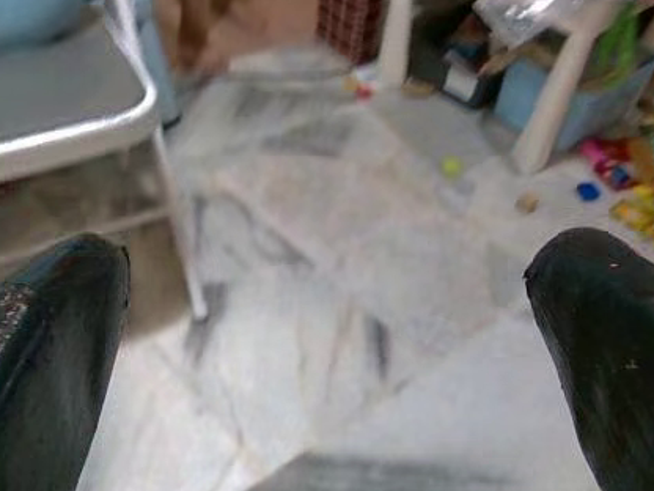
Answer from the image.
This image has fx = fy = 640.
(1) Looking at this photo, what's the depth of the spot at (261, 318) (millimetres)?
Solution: 1041
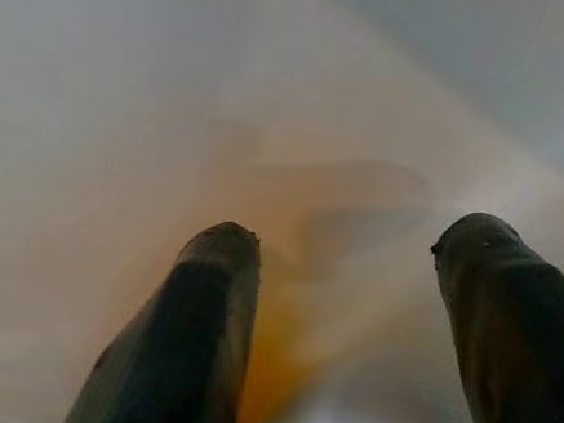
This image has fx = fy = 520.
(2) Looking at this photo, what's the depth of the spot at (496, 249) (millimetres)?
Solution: 83
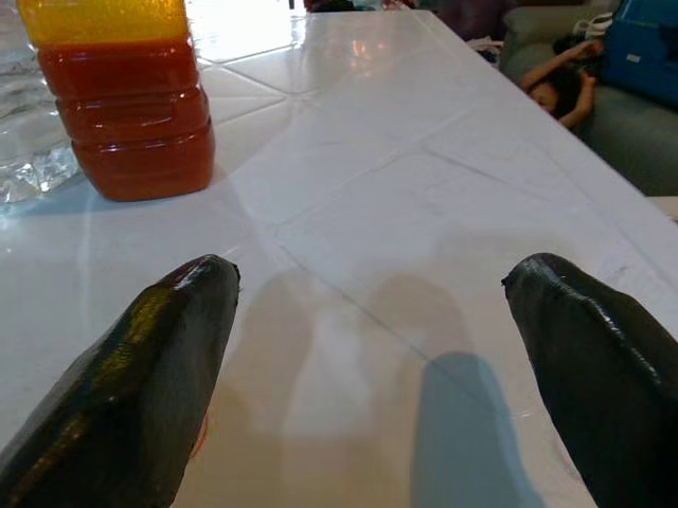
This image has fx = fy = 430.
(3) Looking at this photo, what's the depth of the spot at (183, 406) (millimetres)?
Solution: 72
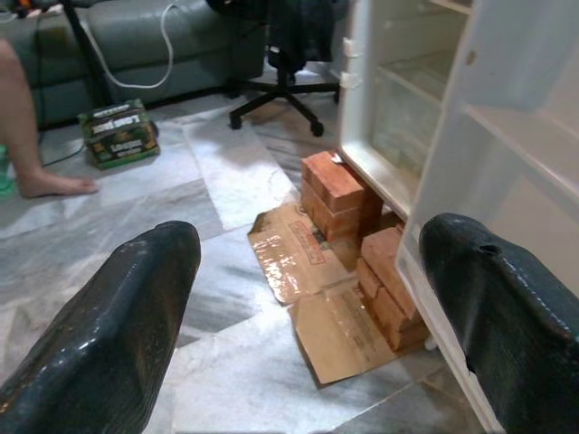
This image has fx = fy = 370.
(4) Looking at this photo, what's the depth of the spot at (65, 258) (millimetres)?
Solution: 1088
